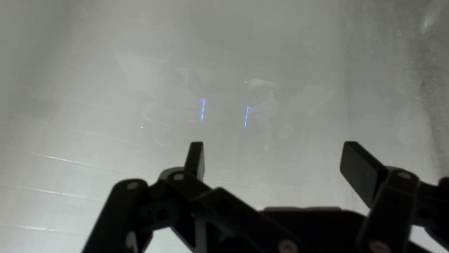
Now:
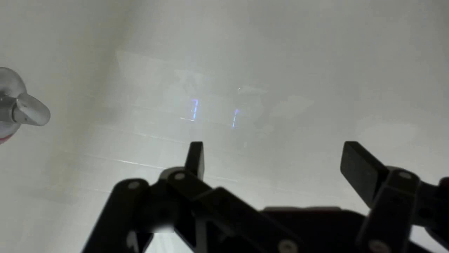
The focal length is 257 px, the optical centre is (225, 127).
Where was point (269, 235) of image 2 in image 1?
on the gripper
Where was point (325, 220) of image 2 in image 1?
on the gripper
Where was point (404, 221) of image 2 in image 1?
on the gripper
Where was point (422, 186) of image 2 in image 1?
on the gripper
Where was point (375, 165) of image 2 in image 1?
on the gripper
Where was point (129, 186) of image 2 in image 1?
on the gripper
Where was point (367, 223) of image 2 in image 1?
on the gripper
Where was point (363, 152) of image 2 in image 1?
on the gripper
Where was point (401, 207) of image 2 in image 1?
on the gripper
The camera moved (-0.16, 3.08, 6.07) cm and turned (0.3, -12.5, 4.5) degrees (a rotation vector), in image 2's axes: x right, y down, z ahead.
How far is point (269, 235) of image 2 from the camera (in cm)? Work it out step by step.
Match in image 1: it moves with the camera, so can't triangulate
Estimated depth ≈ 7.3 cm
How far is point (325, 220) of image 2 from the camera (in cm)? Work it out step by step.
Match in image 1: it moves with the camera, so can't triangulate
Estimated depth ≈ 9.1 cm
